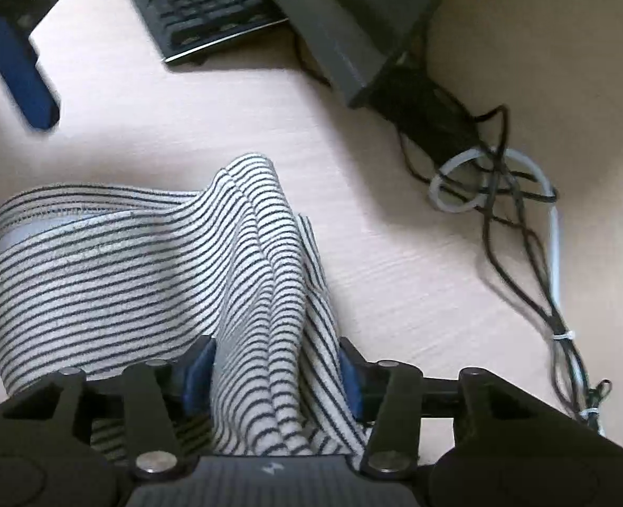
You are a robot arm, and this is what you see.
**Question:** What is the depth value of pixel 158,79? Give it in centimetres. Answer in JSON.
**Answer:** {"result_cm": 33.0}

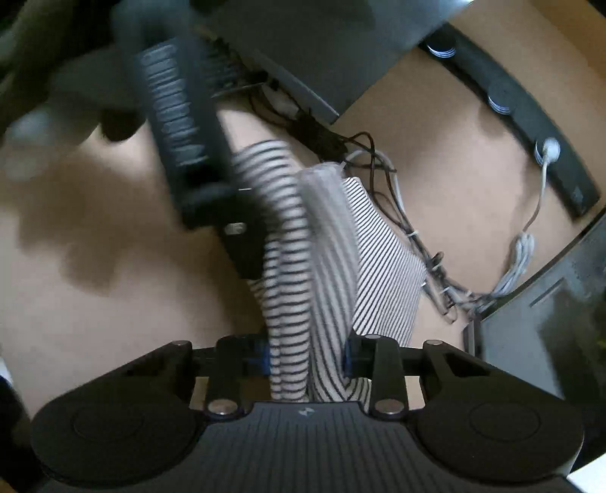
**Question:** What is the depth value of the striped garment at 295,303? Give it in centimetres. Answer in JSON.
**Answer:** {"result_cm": 9.5}

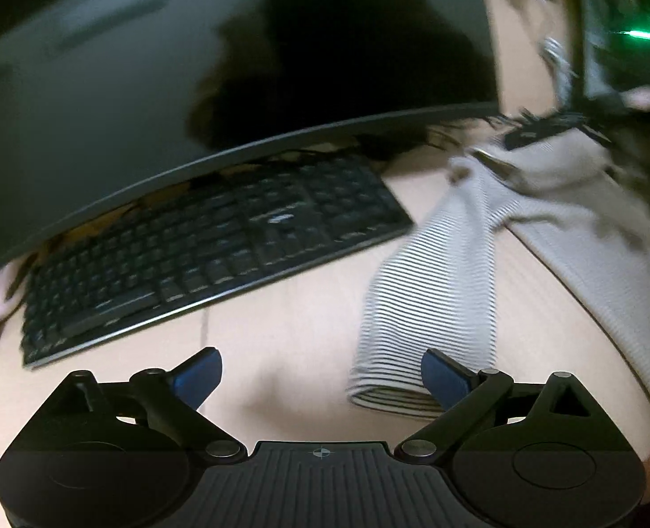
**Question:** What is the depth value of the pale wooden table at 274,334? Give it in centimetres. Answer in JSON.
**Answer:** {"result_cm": 27.5}

